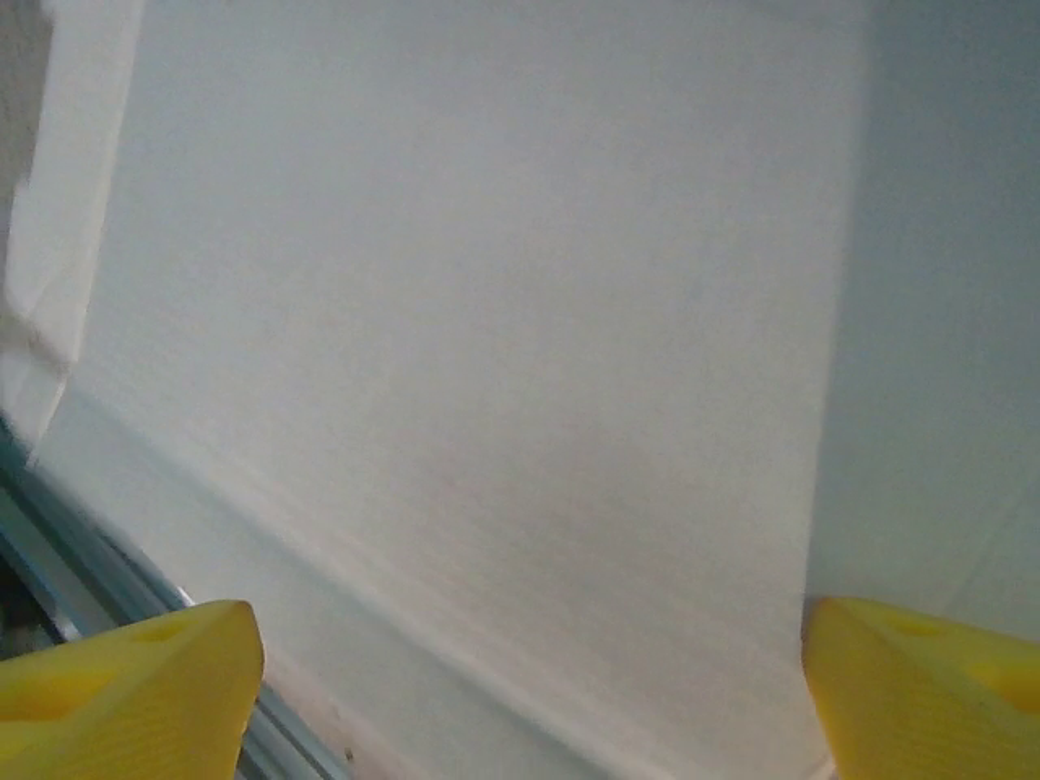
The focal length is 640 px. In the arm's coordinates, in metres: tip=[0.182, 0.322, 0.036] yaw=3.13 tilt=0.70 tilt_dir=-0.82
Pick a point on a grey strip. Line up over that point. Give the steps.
Grey strip: at (57, 561)
Spot straight below the gripper: (603, 589)
Offset right in the picture ≈ -0.208 m
Offset up in the picture ≈ -0.018 m, after correcting for the viewing angle (in raw pixels, the point is above the landing spot)
Picture right, in the arm's axes = (cos(yaw), sin(yaw)) = (cos(3.13), sin(3.13)) = (-1.000, 0.012)
Picture up, in the arm's axes = (-sin(yaw), cos(yaw)) = (-0.012, -1.000)
Move = offset right × picture right + offset up × picture up = -0.208 × (-1.000, 0.012) + (-0.018) × (-0.012, -1.000) = (0.208, 0.016) m
Goal = tip + move = (0.182, 0.322) + (0.208, 0.016) = (0.390, 0.338) m
Length of the move = √(0.208² + 0.016²) = 0.209 m
Lined up before moving (within 0.02 m)? 0.209 ≥ 0.02, so no
